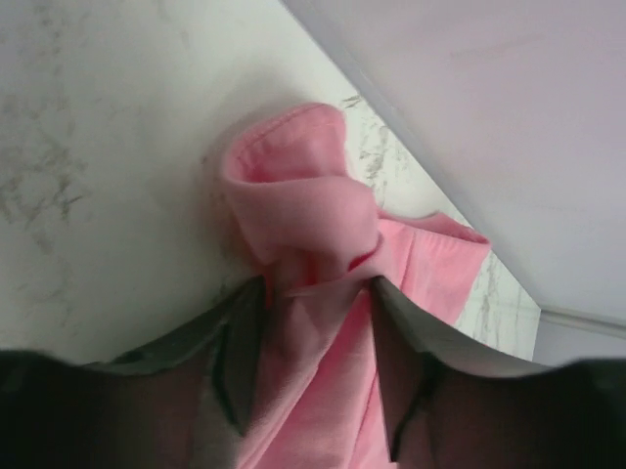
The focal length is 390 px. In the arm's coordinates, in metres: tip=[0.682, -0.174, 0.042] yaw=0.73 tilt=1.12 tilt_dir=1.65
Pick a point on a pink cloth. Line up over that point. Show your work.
Pink cloth: pixel (316, 230)
Spot straight below the gripper: (314, 284)
Offset right in the picture: about -0.015 m
Offset up in the picture: about 0.023 m
Picture right, in the arm's axes = (cos(yaw), sin(yaw)) = (cos(0.73), sin(0.73)) = (0.745, 0.667)
Picture up, in the arm's axes = (-sin(yaw), cos(yaw)) = (-0.667, 0.745)
Move = offset right * picture right + offset up * picture up = -0.015 * (0.745, 0.667) + 0.023 * (-0.667, 0.745) = (-0.027, 0.007) m
New position = tip + move = (0.682, -0.174) + (-0.027, 0.007) = (0.655, -0.167) m
Length of the move = sqrt((-0.027)^2 + 0.007^2) = 0.028 m
Lined up to begin with (within 0.02 m)? 0.028 >= 0.02, so no
